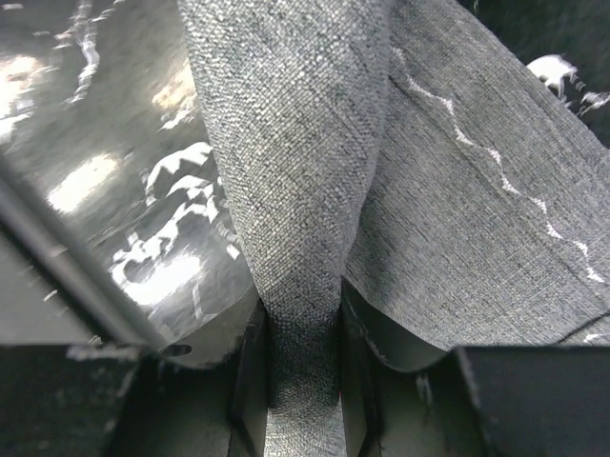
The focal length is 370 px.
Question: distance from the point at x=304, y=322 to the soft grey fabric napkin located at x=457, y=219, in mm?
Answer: 72 millimetres.

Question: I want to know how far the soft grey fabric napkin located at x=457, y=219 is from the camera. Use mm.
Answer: 139 millimetres.

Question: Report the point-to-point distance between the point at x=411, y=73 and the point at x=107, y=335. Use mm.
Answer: 202 millimetres.

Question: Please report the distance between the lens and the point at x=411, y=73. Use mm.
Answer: 123 millimetres.

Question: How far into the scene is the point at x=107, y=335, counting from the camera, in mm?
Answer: 207 millimetres.

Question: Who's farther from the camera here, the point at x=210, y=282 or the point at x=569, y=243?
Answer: The point at x=210, y=282.

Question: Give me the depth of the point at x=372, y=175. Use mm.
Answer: 109 millimetres.

